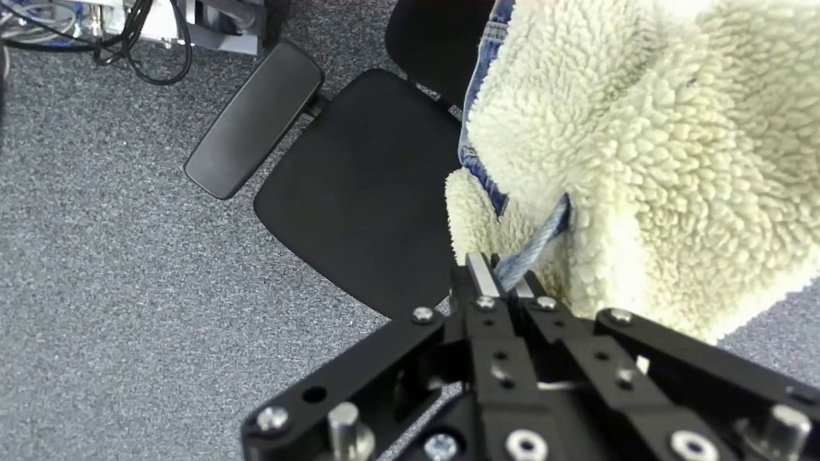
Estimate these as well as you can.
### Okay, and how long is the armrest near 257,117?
The span of the armrest near 257,117 along its longest direction is 0.237 m.

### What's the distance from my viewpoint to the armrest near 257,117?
The armrest near 257,117 sits 0.601 m from the camera.

